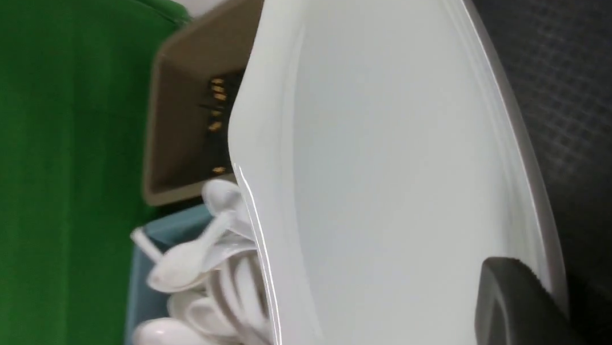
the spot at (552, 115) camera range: 407 millimetres.
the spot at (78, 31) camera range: 652 millimetres.
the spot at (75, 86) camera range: 634 millimetres.
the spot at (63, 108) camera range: 616 millimetres.
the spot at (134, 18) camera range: 726 millimetres.
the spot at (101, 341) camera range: 594 millimetres.
